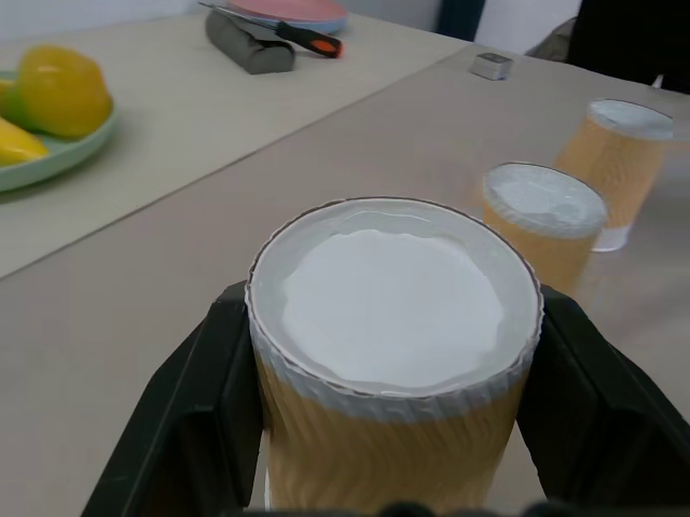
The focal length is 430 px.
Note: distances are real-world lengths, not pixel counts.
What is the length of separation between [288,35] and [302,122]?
0.716ft

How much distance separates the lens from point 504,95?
55.1 cm

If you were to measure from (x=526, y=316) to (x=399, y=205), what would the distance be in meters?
0.036

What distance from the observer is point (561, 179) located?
19.1cm

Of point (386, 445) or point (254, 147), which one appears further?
point (254, 147)

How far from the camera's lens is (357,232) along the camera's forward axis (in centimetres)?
8.9

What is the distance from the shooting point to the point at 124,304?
0.218 meters

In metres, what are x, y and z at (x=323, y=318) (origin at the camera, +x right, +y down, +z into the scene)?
(-0.004, 0.010, 0.072)

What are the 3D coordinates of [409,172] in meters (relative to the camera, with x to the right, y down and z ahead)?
(0.052, -0.072, 0.361)

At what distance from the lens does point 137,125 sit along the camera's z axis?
0.375 m

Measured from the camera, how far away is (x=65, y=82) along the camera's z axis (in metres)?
0.312

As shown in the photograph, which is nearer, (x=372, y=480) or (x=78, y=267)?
(x=372, y=480)

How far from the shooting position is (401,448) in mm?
63

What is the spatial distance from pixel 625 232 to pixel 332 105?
0.304 meters

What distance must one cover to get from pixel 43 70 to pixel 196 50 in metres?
0.285

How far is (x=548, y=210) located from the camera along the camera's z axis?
174 mm

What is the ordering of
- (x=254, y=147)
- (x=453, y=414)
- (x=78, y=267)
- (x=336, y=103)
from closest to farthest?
(x=453, y=414) → (x=78, y=267) → (x=254, y=147) → (x=336, y=103)

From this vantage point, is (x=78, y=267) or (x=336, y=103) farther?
(x=336, y=103)

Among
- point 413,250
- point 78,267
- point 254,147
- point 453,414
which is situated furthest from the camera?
point 254,147

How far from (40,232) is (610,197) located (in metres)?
0.356

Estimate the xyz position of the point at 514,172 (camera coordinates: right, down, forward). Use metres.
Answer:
(0.076, -0.039, 0.193)

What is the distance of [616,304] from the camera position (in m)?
0.260

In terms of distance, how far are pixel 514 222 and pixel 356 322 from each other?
124 millimetres
